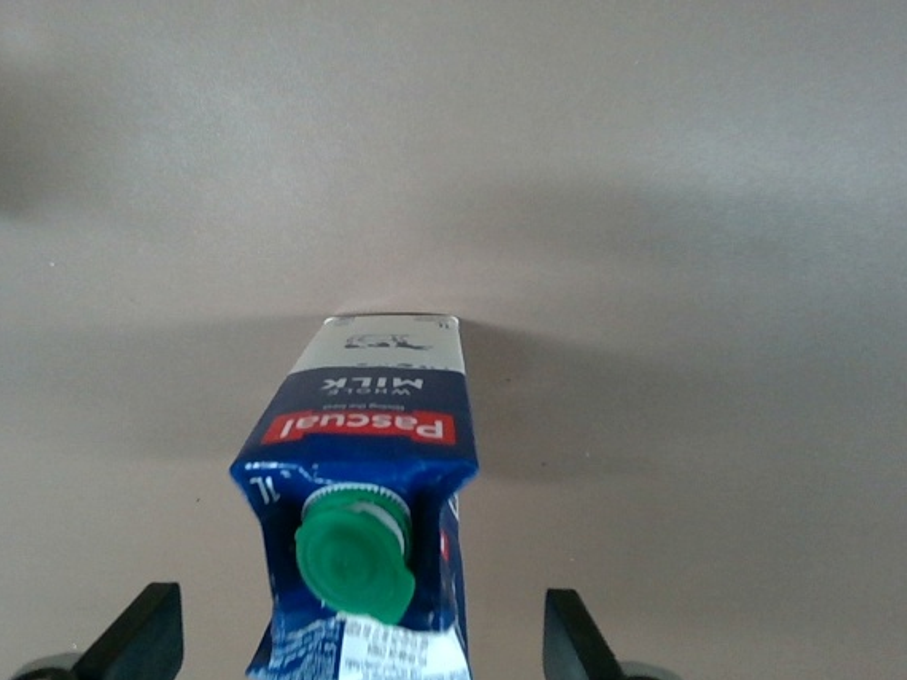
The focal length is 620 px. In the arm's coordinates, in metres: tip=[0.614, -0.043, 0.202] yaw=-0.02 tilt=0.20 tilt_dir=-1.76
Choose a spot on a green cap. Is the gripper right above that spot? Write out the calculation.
Green cap: pixel (354, 537)
Where the gripper would land: (364, 622)
Offset right in the image ~ -0.002 m
Offset up in the image ~ 0.026 m
Image right, in the arm's axes = (cos(yaw), sin(yaw)) = (cos(-0.02), sin(-0.02)) = (1.000, -0.020)
Image up, in the arm's axes = (-sin(yaw), cos(yaw)) = (0.020, 1.000)
Move = offset right * image right + offset up * image up = -0.002 * (1.000, -0.020) + 0.026 * (0.020, 1.000) = (-0.001, 0.026) m
Target = tip + move = (0.614, -0.043) + (-0.001, 0.026) = (0.613, -0.017) m
Distance to move = sqrt((-0.001)**2 + 0.026**2) = 0.026 m
Lined up (within 0.02 m)? 0.026 >= 0.02, so no
